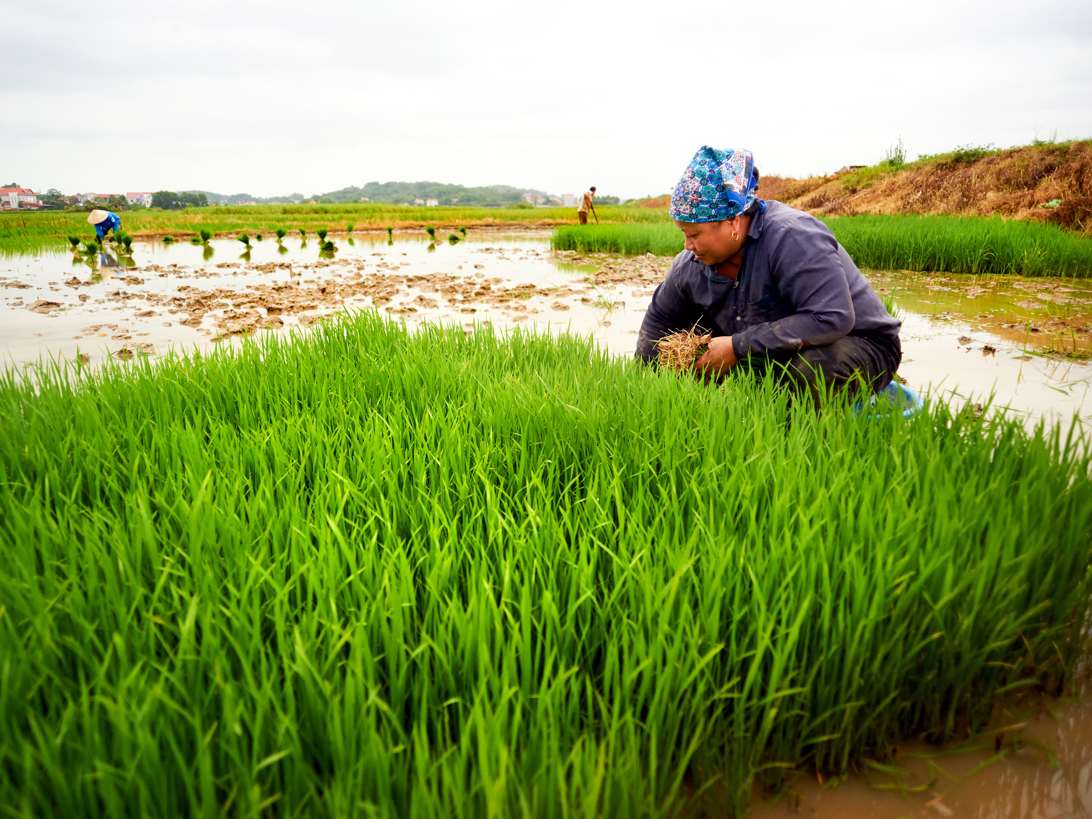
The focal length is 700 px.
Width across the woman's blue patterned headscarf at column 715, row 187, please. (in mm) Maybe 240 mm.
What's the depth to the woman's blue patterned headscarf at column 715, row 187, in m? It's 1.743 m away.
